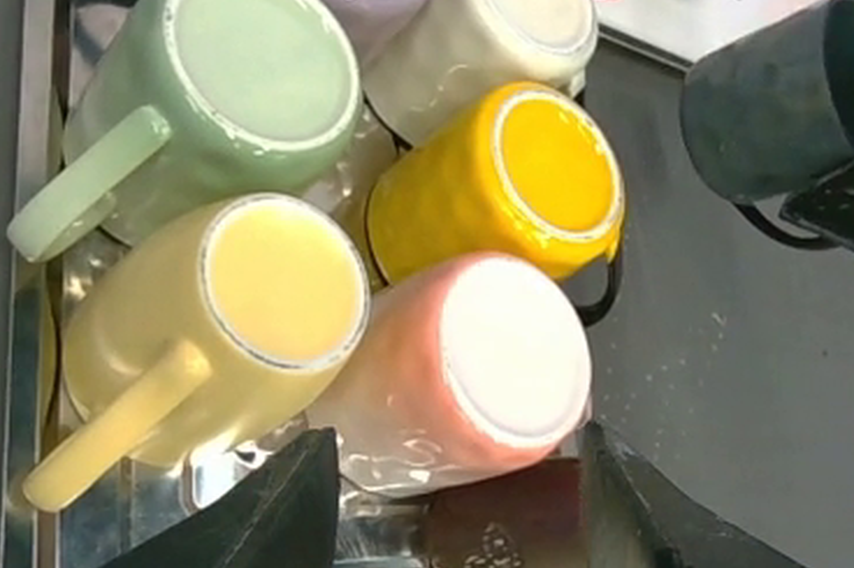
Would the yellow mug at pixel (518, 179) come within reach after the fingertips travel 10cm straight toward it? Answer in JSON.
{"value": false}
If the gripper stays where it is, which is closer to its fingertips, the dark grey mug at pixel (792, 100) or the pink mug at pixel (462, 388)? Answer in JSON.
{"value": "pink mug"}
